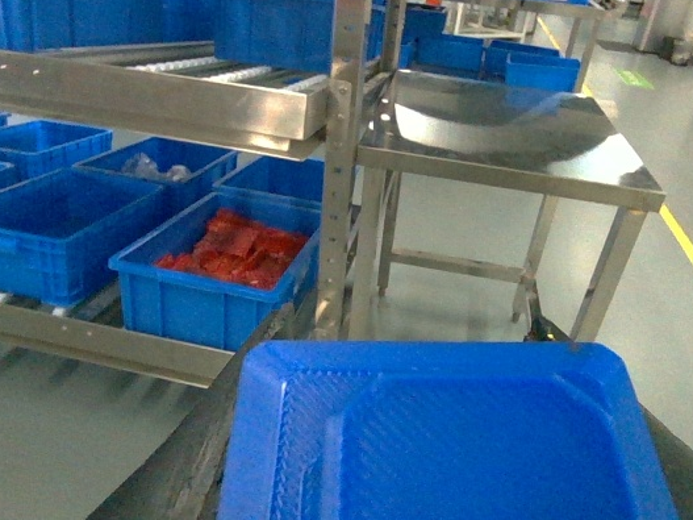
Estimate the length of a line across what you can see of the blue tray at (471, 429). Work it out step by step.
Physical size ~ 5.1 cm
Opposite edges: (232, 429), (647, 429)
Size in pixels = 647 - 232 = 415 px
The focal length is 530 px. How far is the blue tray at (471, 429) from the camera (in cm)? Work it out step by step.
Depth = focal length * physical size / size in pixels = 530 * 5.1 / 415 = 6.5 cm
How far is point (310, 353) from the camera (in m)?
0.069
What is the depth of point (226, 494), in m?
0.063
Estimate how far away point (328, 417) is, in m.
0.064
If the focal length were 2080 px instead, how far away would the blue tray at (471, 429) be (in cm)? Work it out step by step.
Depth = focal length * physical size / size in pixels = 2080 * 5.1 / 415 = 25.6 cm
